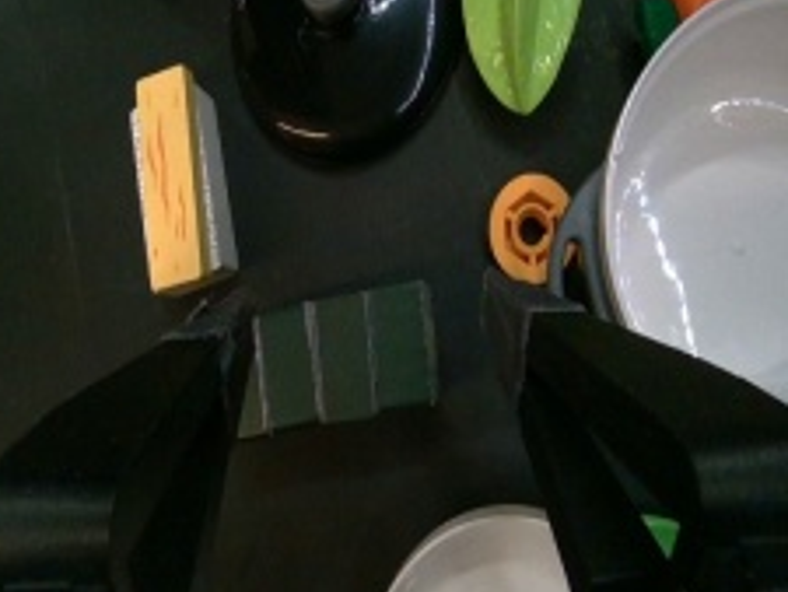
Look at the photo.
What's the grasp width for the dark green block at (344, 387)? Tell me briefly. Roughly 2.0 cm.
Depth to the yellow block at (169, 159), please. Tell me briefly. Estimated at 25.5 cm.
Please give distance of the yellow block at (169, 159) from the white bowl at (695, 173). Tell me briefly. It comes to 22.7 cm.
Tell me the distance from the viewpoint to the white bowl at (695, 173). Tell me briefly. Close to 22.4 cm.
